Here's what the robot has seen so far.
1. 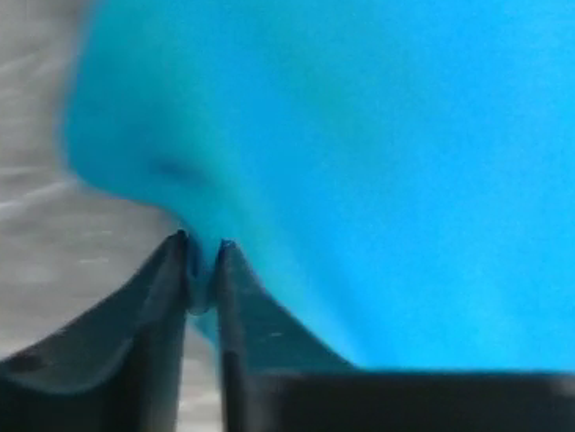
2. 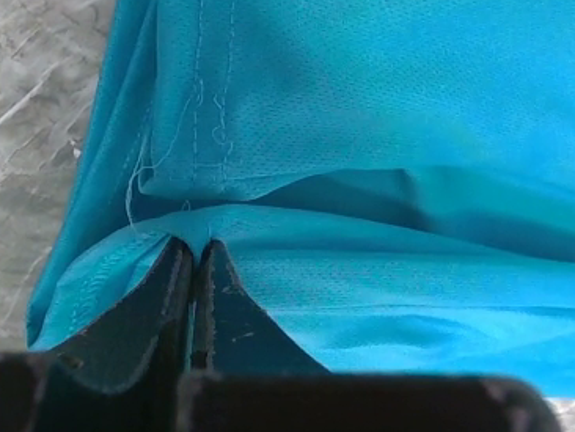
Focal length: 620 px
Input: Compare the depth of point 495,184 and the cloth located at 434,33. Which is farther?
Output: point 495,184
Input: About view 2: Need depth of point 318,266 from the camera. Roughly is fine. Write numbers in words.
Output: twenty centimetres
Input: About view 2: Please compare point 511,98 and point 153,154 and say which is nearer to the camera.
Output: point 153,154
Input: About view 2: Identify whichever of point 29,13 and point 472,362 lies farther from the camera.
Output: point 472,362
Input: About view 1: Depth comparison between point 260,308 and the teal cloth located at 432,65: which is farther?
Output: the teal cloth located at 432,65
